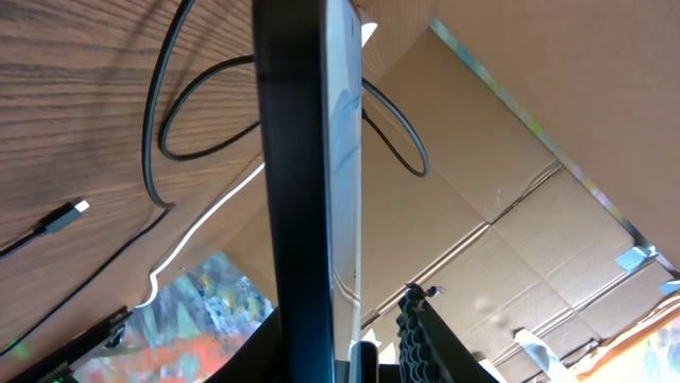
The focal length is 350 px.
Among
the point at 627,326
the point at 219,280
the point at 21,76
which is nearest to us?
the point at 21,76

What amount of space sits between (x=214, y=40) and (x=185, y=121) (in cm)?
7.7

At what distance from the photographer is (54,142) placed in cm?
17.9

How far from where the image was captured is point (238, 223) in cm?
85.9

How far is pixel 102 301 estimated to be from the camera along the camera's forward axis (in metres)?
0.469

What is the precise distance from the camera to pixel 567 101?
54.2cm

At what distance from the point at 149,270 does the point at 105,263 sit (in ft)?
0.595

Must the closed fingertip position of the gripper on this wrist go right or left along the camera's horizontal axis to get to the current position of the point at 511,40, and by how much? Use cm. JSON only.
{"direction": "right", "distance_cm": 26.7}

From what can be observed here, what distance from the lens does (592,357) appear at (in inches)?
34.13

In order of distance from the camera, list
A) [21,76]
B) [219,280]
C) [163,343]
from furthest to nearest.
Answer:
[163,343], [219,280], [21,76]

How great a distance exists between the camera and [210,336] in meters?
1.097

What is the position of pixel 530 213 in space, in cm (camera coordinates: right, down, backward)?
(45.6, 5.1, -82.6)

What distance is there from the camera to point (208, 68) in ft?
0.704

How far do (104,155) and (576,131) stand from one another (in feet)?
2.301

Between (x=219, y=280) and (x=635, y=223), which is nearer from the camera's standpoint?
(x=635, y=223)

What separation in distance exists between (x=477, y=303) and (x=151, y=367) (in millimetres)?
1077

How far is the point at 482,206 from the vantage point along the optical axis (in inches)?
33.31

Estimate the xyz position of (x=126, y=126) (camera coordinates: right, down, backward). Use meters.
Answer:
(-0.135, -0.041, -0.215)

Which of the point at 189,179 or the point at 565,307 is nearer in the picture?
the point at 189,179

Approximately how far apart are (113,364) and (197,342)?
1.171ft

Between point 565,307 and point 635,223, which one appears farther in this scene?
point 565,307

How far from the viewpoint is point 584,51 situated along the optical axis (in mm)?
398

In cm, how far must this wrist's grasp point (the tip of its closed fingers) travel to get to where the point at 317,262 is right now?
4.7

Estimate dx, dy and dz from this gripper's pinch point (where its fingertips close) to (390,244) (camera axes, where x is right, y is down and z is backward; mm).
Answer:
(131, 103, -816)

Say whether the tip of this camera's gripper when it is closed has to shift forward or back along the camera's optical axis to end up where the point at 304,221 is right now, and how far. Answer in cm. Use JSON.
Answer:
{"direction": "back", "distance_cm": 4.4}

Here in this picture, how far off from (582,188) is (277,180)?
925 mm

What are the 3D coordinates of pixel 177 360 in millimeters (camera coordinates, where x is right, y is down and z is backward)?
(-541, 556, -1136)
